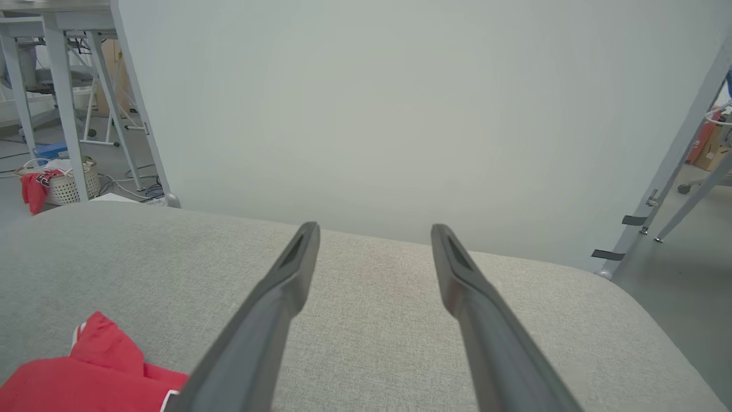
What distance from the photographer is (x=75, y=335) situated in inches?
9.81

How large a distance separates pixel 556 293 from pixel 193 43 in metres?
0.838

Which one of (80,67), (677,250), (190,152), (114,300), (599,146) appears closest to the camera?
(114,300)

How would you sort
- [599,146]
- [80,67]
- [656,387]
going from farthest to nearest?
[80,67] → [599,146] → [656,387]

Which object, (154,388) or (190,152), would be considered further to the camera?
(190,152)

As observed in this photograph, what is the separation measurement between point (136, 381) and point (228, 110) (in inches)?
23.22

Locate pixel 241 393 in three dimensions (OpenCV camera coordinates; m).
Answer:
(-0.024, 0.037, 0.054)

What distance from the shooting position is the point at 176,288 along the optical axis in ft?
1.126

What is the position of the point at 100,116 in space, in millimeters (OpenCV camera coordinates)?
(-2197, -743, 2251)

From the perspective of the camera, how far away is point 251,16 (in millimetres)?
552

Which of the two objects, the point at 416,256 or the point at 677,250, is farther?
the point at 677,250

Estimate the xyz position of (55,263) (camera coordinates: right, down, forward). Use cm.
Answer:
(-43.6, 8.2, 37.4)

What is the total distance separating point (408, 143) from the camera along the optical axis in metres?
0.597

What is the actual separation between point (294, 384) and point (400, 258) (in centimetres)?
23.0

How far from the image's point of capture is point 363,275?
0.388m

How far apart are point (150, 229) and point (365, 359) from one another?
16.64 inches

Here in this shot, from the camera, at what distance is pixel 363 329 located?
12.15 inches

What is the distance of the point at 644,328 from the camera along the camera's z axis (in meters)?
0.352

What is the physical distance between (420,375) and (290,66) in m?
0.589

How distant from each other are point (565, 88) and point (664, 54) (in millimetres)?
153

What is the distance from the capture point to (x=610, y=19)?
0.426m

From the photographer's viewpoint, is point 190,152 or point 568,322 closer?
point 568,322

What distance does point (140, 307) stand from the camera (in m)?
0.315
